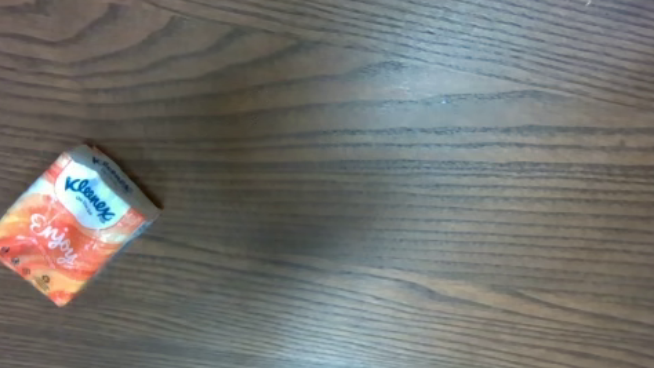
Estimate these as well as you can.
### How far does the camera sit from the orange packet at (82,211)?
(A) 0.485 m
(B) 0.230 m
(B)

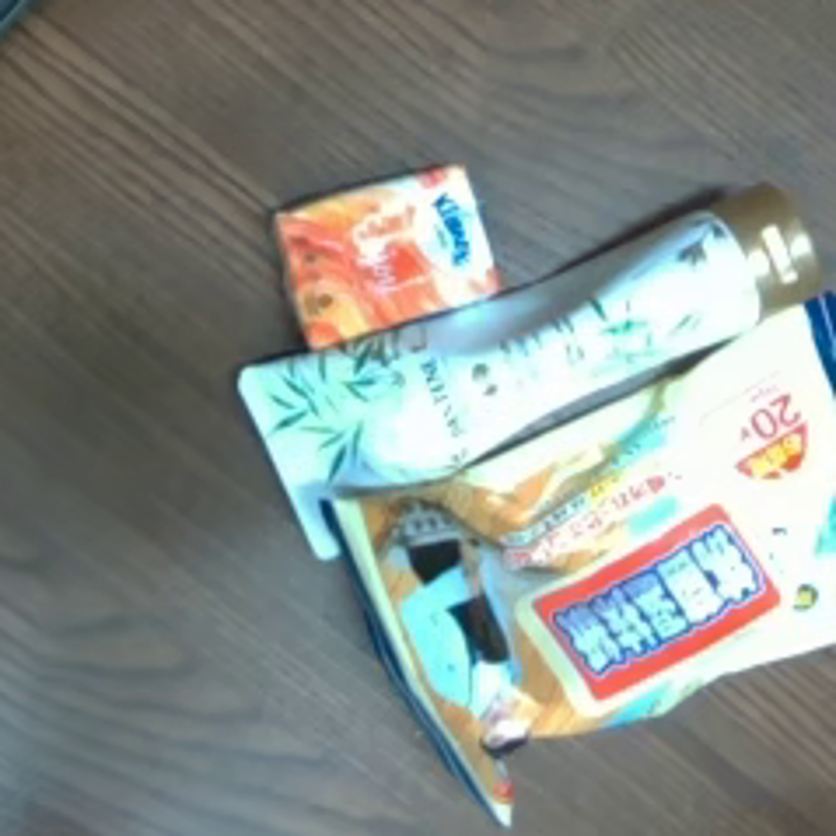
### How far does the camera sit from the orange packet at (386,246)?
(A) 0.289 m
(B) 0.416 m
(B)

